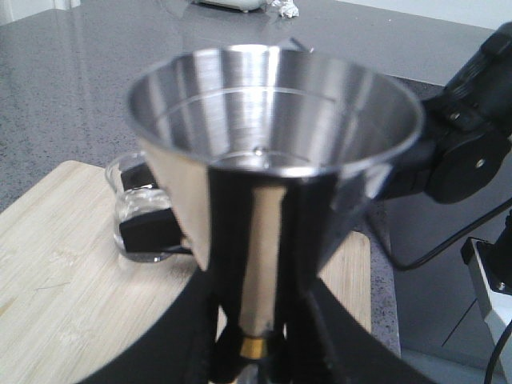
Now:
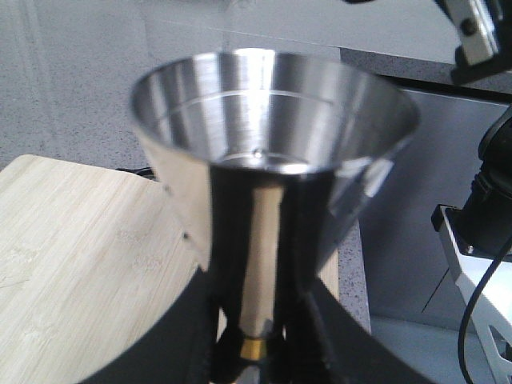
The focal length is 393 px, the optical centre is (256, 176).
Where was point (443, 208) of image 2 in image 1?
[474, 241]
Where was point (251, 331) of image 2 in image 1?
moved
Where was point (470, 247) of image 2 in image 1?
[502, 284]
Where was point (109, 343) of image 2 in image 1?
hidden
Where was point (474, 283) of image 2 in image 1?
[505, 322]
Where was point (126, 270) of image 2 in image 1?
[162, 280]
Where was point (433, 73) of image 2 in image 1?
hidden
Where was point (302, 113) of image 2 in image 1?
moved
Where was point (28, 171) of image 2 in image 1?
[72, 176]
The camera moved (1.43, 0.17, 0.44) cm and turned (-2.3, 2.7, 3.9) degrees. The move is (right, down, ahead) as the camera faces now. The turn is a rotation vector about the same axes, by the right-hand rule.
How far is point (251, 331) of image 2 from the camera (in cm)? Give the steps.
In image 1: it moved, so can't triangulate
Estimated depth ≈ 8.8 cm
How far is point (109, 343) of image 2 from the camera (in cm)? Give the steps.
In image 1: hidden, so can't triangulate
Estimated depth ≈ 22.3 cm
